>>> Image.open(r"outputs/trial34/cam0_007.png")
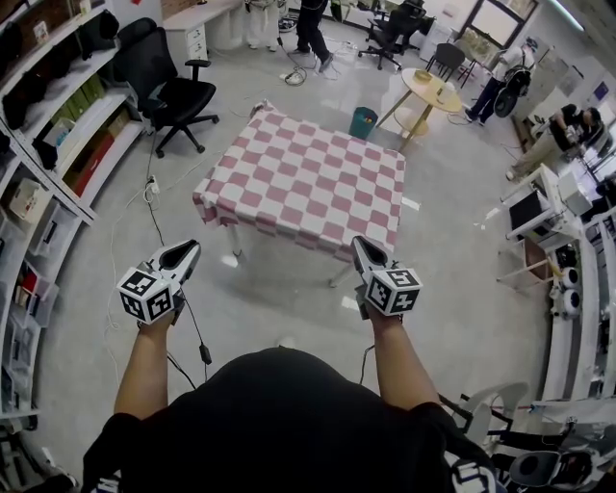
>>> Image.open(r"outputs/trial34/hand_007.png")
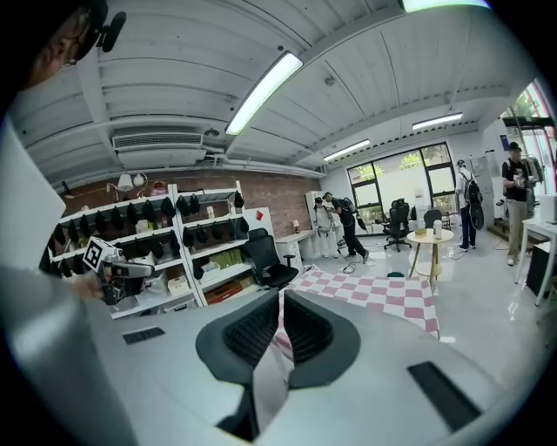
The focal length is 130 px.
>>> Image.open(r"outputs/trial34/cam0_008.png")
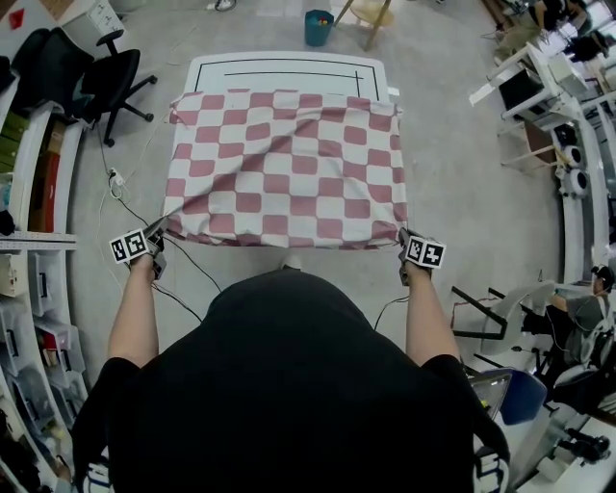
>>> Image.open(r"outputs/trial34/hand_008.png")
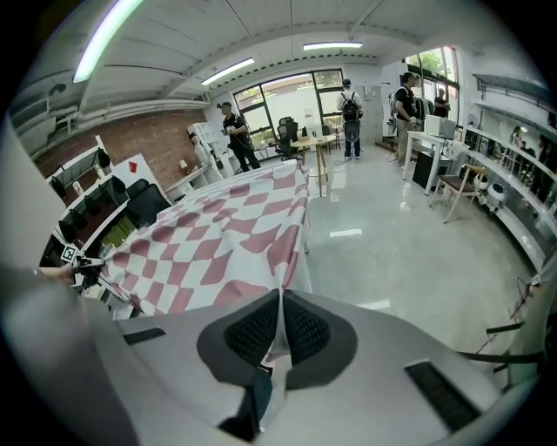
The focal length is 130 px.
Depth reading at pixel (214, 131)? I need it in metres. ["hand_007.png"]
About 1.48 metres from the camera.
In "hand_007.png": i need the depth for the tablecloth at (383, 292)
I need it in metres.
Maybe 0.57 metres.
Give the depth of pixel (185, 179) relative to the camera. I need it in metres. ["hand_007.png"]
Estimated at 2.28 metres.
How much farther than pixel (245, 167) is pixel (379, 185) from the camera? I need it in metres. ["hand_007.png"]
Something like 1.30 metres.
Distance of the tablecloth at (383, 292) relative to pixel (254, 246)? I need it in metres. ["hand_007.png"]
Around 1.92 metres, point to point.
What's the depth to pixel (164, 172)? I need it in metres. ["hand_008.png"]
About 2.42 metres.
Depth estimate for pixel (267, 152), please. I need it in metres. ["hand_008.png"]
Close to 4.71 metres.
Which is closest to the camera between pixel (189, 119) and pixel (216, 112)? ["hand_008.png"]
The nearer one is pixel (189, 119).
